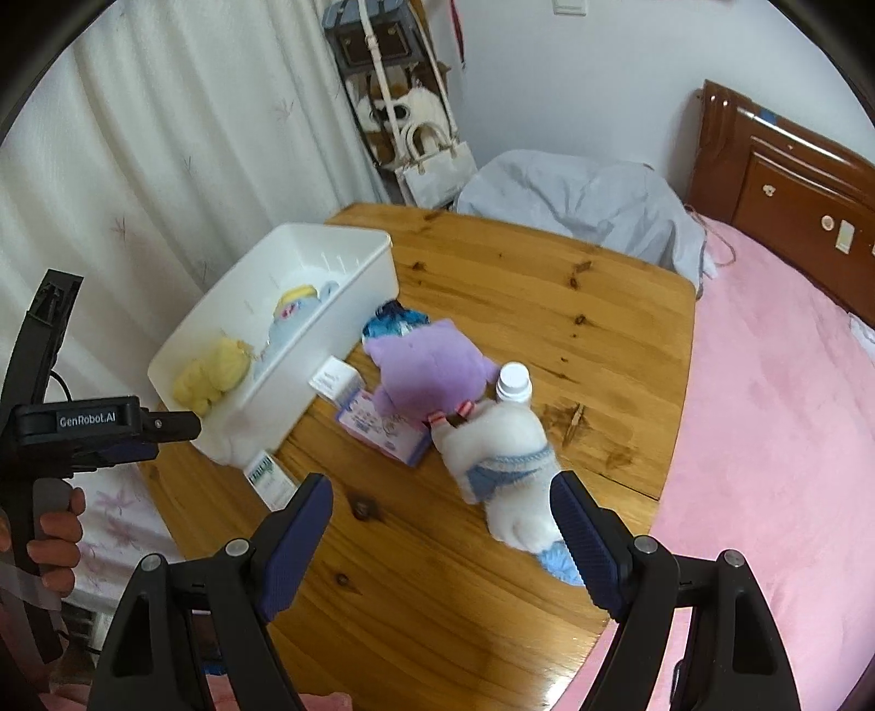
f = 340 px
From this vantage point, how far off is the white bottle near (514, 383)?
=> 26.7 cm.
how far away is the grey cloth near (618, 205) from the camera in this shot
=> 53.5 cm.
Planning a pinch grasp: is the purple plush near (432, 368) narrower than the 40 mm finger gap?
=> No.
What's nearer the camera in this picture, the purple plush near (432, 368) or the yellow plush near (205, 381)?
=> The purple plush.
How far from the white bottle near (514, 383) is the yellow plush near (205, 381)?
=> 37.3 cm.
